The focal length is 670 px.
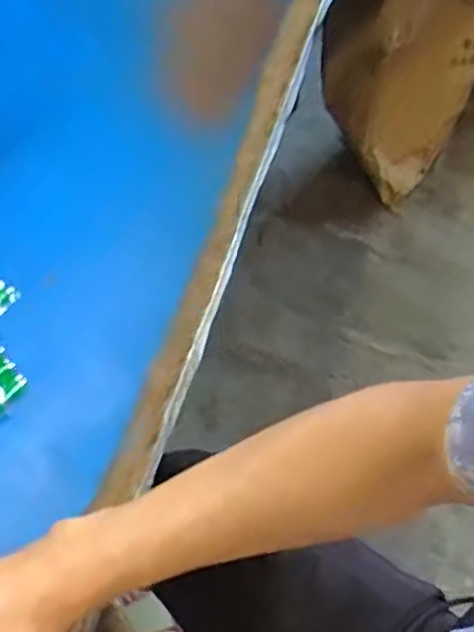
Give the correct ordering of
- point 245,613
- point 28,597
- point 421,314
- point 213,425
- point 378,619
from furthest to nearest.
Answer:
1. point 421,314
2. point 213,425
3. point 245,613
4. point 378,619
5. point 28,597

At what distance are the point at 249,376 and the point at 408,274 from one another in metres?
0.536

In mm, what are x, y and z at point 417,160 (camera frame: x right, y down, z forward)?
(524, -451, 1962)

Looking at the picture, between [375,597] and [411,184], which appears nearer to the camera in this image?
[375,597]

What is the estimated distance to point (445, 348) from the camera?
1665 mm

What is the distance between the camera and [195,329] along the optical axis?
573 mm

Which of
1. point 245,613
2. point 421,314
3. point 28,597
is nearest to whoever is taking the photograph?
point 28,597

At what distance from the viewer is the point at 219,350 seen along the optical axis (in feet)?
4.414

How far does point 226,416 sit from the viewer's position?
1.312m

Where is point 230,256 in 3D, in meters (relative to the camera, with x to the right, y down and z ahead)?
(-0.006, -0.055, 0.623)

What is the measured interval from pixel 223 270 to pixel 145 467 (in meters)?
0.202

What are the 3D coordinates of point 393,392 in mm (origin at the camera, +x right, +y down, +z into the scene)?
(95, 47, 411)

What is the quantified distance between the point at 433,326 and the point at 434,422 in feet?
4.283

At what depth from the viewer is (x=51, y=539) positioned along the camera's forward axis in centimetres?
38.4

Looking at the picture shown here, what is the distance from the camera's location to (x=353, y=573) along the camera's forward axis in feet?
1.971

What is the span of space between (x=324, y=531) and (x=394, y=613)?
23.1 centimetres

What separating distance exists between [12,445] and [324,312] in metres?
1.190

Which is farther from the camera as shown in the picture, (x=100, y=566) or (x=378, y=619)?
(x=378, y=619)

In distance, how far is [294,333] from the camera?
5.439 ft

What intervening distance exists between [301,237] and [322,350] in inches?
15.26

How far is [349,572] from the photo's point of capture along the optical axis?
0.602m

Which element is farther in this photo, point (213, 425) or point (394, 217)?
point (394, 217)

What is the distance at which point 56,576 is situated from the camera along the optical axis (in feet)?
1.181
